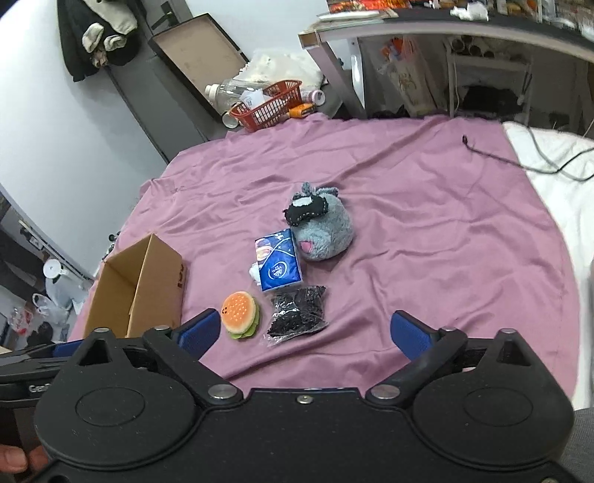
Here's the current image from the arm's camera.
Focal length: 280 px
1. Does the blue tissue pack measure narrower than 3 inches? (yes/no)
Yes
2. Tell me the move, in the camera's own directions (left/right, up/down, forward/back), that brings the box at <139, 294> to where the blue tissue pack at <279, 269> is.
Right: 7.7 inches, then up: 1.5 inches, then forward: 0.1 inches
